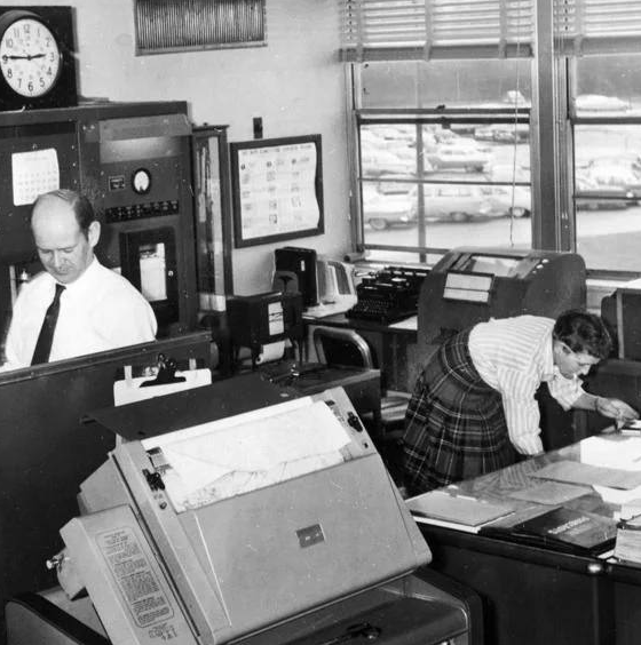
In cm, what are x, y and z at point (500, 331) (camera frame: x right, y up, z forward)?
(59, -3, 474)

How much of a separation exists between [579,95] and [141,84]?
2.16 metres

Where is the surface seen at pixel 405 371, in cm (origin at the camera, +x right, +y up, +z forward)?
(41, -23, 698)

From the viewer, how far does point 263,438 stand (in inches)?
114

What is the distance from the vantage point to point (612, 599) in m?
3.74

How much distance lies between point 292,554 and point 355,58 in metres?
5.47

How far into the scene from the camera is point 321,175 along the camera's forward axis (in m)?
7.88

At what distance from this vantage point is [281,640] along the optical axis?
2882mm

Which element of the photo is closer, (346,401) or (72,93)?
(346,401)

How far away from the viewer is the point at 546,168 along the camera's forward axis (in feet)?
23.4

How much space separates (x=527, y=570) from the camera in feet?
12.6

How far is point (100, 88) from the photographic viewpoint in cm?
678

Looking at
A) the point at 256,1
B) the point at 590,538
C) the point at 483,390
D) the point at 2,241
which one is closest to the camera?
the point at 590,538

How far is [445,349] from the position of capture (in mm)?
4918

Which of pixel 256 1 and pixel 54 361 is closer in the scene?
pixel 54 361

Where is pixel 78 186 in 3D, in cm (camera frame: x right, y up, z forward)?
(-102, 57, 602)

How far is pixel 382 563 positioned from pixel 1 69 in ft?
12.6

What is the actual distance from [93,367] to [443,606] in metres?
0.90

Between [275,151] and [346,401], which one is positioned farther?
[275,151]

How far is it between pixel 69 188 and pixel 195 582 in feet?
11.9

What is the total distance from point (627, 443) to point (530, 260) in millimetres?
1882

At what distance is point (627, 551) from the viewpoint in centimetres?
366

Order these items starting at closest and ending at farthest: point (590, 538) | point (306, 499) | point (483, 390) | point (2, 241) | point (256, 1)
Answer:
point (306, 499), point (590, 538), point (483, 390), point (2, 241), point (256, 1)
